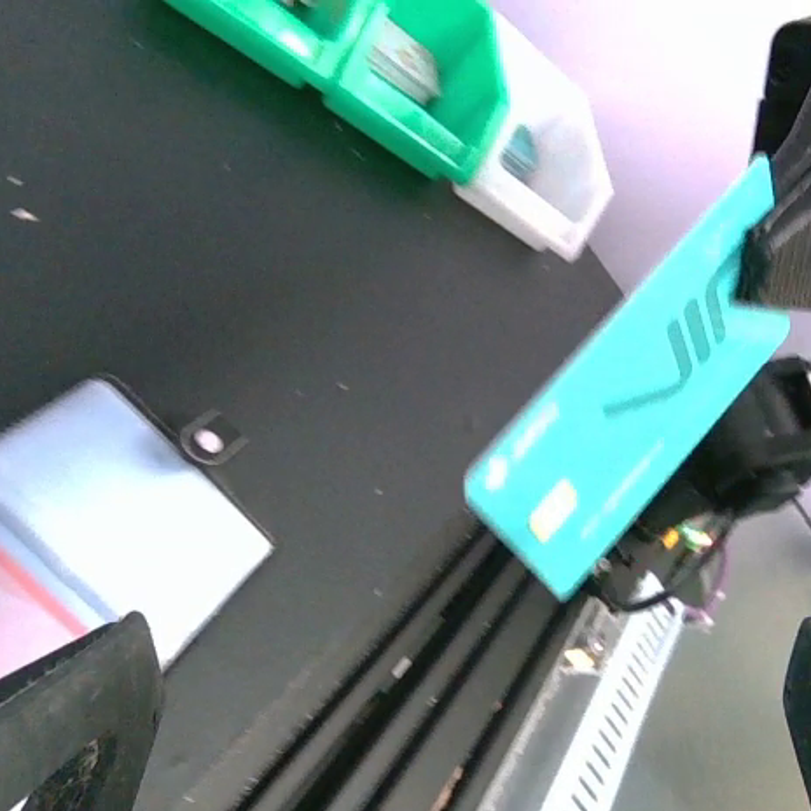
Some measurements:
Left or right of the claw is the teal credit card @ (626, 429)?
right
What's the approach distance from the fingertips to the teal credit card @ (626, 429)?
49 millimeters
